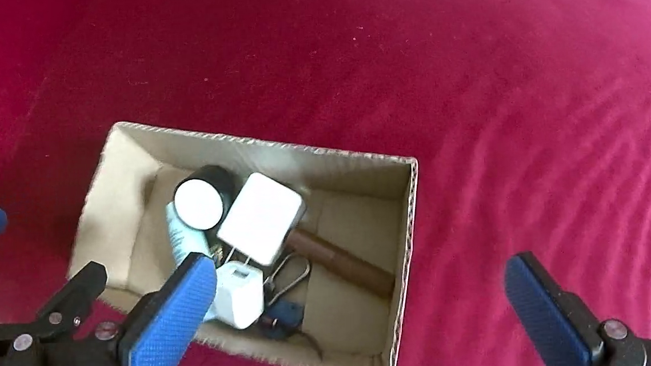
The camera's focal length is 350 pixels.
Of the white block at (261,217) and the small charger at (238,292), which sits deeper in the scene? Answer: The white block lies farther out.
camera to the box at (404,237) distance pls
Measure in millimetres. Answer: Maybe 180 millimetres.
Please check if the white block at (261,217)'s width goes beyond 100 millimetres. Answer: No.
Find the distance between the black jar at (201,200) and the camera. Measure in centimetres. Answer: About 20.6 centimetres from the camera.
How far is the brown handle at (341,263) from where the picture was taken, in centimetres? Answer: About 21.0 centimetres.
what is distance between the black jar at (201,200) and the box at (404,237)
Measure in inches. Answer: About 5.1 inches.
